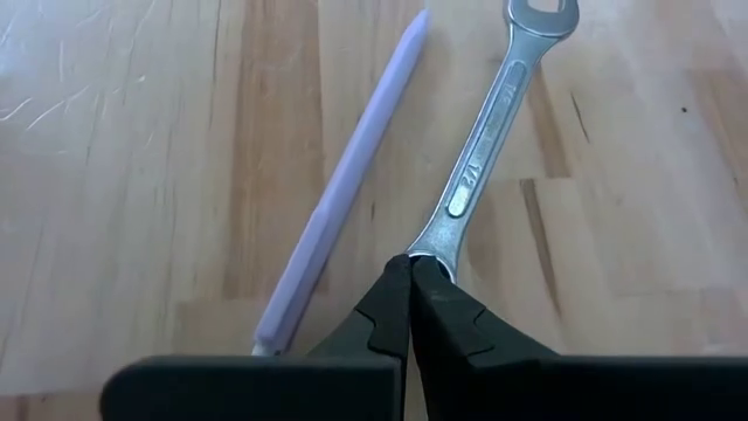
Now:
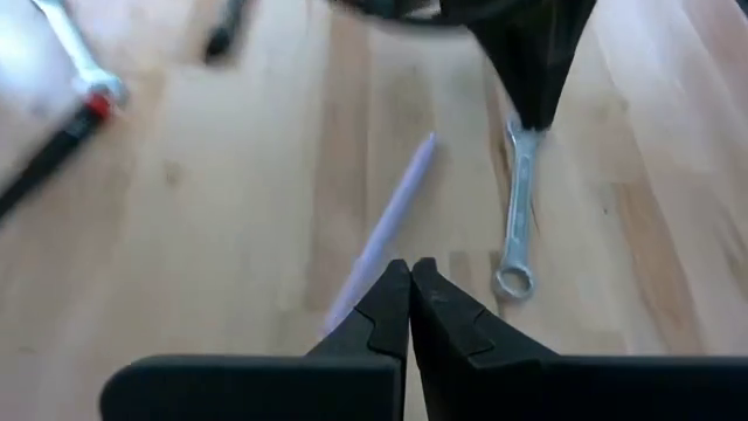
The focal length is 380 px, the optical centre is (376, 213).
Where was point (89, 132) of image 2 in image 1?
out of view
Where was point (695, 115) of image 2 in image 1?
out of view
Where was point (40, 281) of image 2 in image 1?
out of view
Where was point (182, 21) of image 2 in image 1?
out of view
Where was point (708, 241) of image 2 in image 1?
out of view
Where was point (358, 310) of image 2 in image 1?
on the gripper
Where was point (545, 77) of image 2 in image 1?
moved
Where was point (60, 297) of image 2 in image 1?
out of view
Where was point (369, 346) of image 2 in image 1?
on the gripper
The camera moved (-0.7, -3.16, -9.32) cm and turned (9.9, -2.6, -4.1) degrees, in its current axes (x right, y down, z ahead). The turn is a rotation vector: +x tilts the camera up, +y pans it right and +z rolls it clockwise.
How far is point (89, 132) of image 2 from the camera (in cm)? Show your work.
Same point in image 1: out of view, so can't triangulate
Depth: about 22.0 cm
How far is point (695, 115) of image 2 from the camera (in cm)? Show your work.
Same point in image 1: out of view, so can't triangulate
Depth: about 26.3 cm
